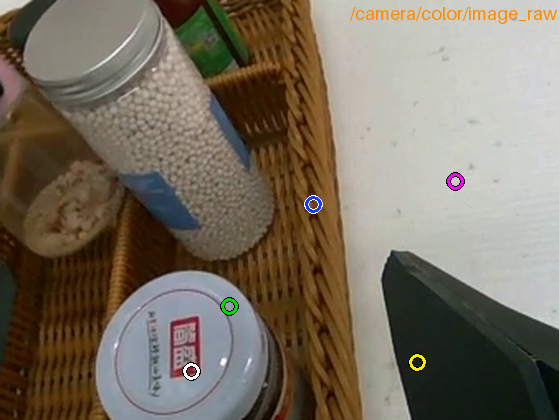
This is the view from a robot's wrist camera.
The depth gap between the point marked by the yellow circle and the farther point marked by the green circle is 0.096 m.
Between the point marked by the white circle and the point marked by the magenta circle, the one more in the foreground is the point marked by the white circle.
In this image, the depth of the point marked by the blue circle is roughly 0.290 m.
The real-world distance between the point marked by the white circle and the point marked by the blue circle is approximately 0.103 m.
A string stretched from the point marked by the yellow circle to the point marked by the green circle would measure 0.106 m.
